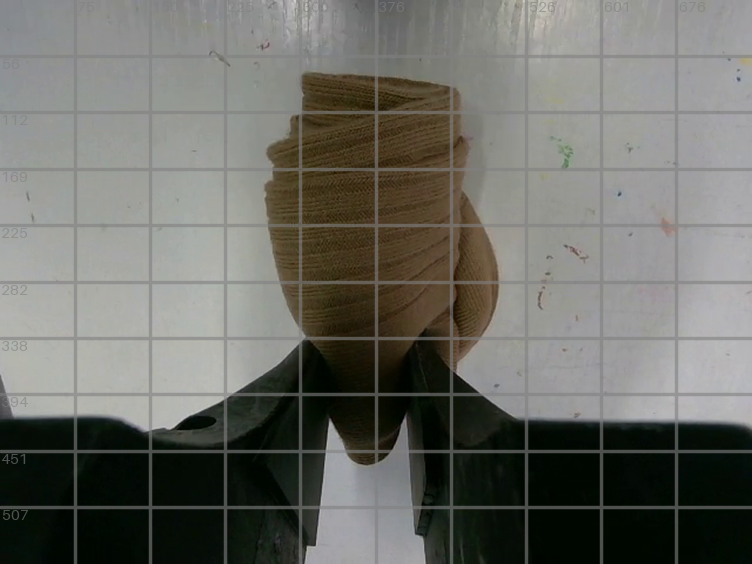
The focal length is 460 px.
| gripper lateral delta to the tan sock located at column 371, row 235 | 0.2 cm to the right |
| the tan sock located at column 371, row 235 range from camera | 10.3 cm |
